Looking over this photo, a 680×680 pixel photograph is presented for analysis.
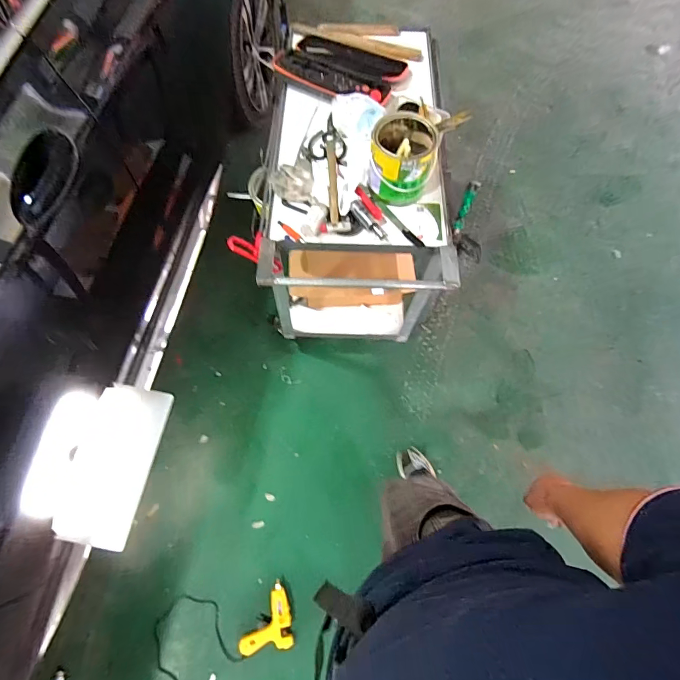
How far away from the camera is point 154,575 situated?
1.270 m

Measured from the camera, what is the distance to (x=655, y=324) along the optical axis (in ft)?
5.331

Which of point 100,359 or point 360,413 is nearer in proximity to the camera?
point 100,359

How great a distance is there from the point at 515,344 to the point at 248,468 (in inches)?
45.09

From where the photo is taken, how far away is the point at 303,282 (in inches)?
36.78

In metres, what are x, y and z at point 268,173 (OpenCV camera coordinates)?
(-0.195, -0.454, 1.060)

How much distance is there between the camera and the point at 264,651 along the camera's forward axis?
47.01 inches

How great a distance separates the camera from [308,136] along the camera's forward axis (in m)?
1.105

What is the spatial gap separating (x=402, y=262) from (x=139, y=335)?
0.989 meters

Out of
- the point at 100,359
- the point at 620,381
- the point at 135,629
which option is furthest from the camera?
the point at 620,381

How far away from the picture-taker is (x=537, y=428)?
1.471 meters

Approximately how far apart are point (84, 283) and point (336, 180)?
32.86 inches

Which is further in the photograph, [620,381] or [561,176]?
[561,176]

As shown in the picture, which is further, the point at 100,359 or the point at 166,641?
the point at 166,641

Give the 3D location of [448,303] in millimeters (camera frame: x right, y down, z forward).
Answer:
(465, -157, 1666)

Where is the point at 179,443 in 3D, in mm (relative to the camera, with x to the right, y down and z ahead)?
(-587, 380, 1420)

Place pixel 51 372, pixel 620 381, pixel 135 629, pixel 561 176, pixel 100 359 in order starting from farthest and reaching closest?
pixel 561 176
pixel 620 381
pixel 135 629
pixel 100 359
pixel 51 372

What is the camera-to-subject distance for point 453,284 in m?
0.927

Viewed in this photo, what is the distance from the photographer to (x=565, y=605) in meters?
0.208

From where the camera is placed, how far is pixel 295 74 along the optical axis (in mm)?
1136

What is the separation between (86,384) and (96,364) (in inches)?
2.23

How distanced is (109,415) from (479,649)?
3.546 ft
